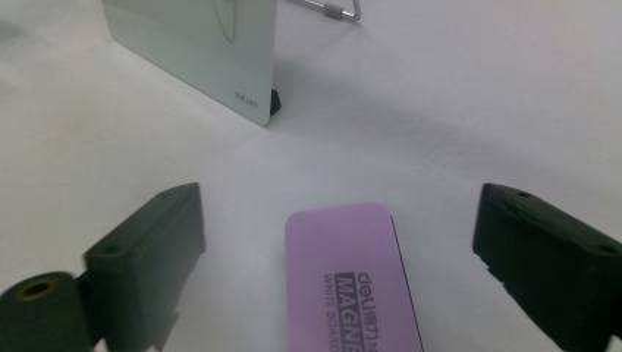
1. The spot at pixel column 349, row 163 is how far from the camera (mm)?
201 millimeters
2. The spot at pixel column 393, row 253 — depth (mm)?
139 millimeters
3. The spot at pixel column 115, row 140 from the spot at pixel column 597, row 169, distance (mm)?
315 millimeters
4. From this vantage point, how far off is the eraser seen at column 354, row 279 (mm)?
134 millimeters
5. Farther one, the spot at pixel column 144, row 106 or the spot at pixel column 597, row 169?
the spot at pixel column 144, row 106
